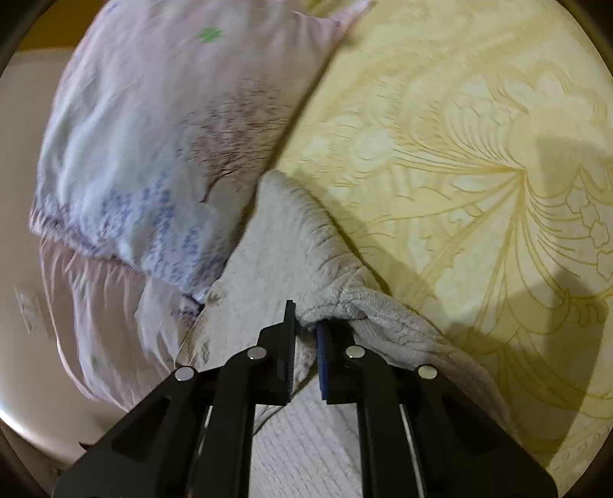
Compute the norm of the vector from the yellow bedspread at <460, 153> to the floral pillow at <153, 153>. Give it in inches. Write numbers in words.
nine inches

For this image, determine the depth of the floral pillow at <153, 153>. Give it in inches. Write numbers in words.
seven inches

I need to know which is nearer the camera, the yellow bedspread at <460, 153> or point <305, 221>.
the yellow bedspread at <460, 153>

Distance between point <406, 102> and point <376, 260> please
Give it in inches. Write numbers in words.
four inches

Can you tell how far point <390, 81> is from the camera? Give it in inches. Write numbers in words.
five inches

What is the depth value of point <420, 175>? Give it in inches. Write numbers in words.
four inches

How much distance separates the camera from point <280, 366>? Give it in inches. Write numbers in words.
three inches

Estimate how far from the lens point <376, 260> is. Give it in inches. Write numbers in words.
four inches

